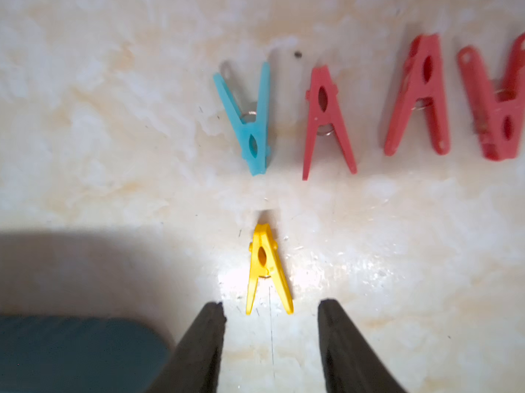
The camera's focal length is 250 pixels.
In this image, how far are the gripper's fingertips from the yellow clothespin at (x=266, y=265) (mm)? Close to 55mm.
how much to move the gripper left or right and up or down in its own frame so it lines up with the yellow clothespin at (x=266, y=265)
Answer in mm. The gripper should go 1mm to the left and 22mm down.
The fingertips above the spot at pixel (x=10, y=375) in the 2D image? Yes.
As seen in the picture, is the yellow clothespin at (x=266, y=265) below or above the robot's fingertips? The yellow clothespin at (x=266, y=265) appears above the robot's fingertips in the picture.
